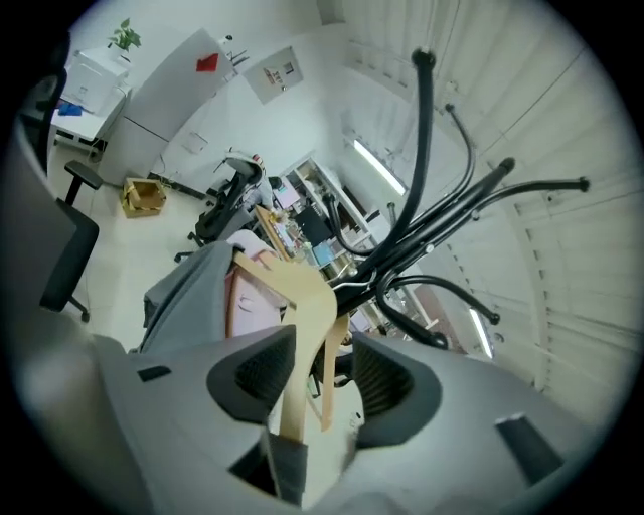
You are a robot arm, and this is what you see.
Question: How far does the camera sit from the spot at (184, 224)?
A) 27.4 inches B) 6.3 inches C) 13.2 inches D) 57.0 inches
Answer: D) 57.0 inches

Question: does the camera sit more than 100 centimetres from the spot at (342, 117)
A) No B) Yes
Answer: B) Yes

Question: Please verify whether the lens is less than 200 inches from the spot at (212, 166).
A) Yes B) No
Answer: A) Yes

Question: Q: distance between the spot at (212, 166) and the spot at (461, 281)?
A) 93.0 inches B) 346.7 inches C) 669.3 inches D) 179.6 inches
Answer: D) 179.6 inches

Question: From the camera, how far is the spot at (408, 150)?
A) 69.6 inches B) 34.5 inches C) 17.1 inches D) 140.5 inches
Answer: A) 69.6 inches

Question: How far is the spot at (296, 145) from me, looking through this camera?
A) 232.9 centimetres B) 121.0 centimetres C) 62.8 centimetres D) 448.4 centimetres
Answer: A) 232.9 centimetres

